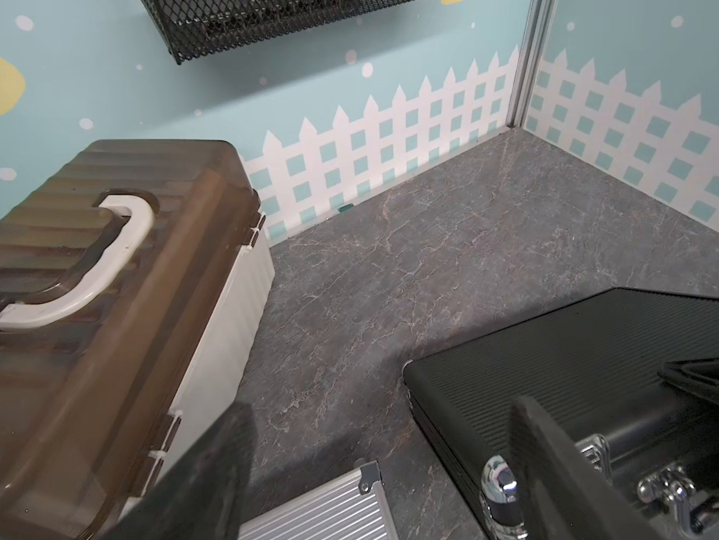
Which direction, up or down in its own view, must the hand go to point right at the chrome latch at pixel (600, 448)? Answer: Down
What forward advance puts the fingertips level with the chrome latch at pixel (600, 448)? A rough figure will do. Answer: 0.07 metres
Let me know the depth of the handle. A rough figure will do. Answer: 0.24 metres
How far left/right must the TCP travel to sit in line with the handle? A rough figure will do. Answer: Left by 0.24 metres
